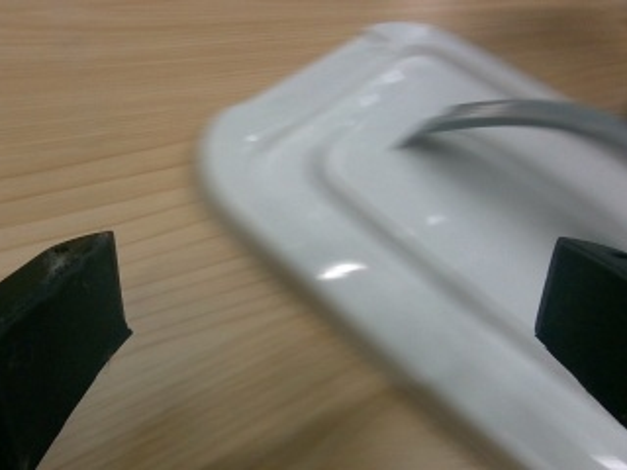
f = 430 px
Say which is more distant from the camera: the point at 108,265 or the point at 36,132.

The point at 36,132

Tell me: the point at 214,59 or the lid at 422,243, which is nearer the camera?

The lid at 422,243

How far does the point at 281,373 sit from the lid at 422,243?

~69mm

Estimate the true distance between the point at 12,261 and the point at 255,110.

~103mm

